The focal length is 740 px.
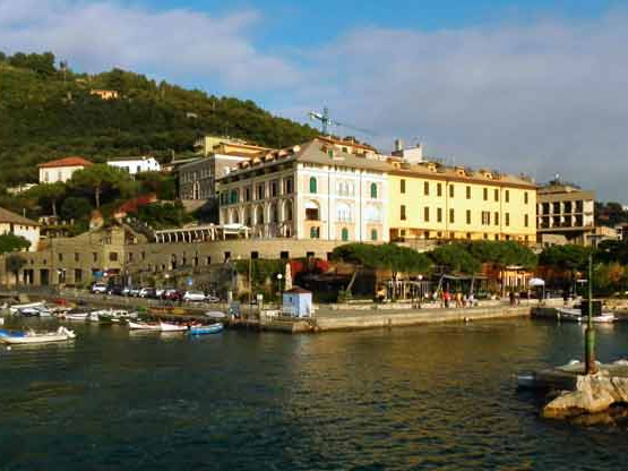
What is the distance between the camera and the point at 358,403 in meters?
26.3

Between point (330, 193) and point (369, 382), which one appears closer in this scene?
point (369, 382)

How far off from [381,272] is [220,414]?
40324 millimetres

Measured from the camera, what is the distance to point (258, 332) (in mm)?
49101

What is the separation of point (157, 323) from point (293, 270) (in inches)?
666

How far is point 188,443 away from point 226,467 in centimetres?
255

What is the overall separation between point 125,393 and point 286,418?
24.5 ft

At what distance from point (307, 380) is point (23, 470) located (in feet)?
44.4

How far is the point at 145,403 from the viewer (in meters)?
26.5

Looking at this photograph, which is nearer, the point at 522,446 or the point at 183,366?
the point at 522,446

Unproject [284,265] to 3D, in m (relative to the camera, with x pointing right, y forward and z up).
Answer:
(-2.53, 64.02, -2.59)

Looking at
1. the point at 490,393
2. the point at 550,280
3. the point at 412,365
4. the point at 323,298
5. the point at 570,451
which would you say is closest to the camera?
the point at 570,451

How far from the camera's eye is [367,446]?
69.1 ft

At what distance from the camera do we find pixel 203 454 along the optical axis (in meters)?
20.4

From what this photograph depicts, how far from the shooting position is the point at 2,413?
2486cm

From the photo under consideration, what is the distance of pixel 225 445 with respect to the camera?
69.8 ft

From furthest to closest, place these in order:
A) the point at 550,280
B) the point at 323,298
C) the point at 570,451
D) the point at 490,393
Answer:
1. the point at 550,280
2. the point at 323,298
3. the point at 490,393
4. the point at 570,451

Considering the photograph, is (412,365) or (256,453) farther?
(412,365)

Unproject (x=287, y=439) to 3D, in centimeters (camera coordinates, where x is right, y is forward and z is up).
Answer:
(-76, 2184, -602)

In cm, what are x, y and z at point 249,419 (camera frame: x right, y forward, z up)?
(-210, 2417, -599)

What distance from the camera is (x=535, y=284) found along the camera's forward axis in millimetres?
74238

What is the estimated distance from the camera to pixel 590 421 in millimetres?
22988

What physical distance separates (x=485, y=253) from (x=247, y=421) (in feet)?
161
